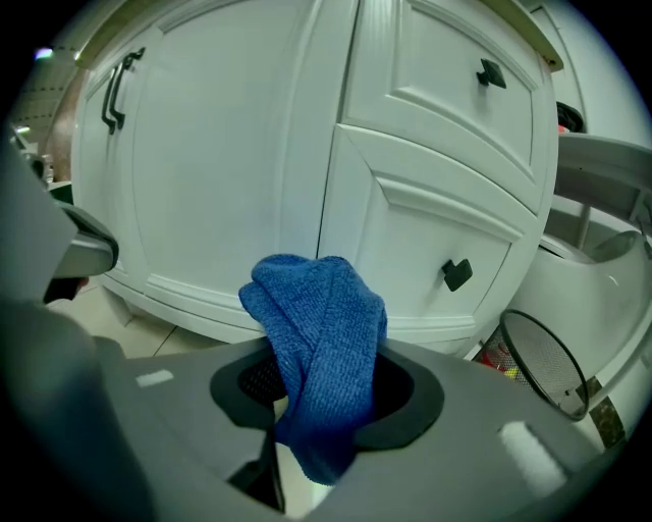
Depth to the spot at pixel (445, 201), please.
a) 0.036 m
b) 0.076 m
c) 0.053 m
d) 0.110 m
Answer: d
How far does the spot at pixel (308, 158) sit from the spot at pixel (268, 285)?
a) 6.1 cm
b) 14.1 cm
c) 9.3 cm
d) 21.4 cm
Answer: c
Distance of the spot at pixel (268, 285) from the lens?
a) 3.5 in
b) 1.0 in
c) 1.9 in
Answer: a
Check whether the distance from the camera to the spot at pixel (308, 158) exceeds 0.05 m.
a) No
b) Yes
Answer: b
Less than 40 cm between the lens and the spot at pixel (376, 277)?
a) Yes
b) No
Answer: a
